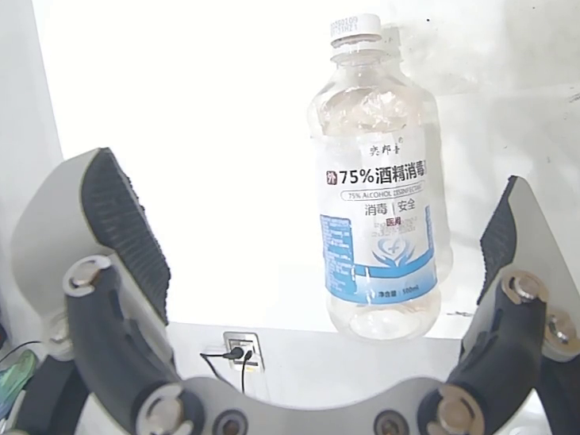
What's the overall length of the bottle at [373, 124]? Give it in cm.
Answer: 17.3
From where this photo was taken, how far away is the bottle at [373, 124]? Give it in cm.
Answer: 19.1
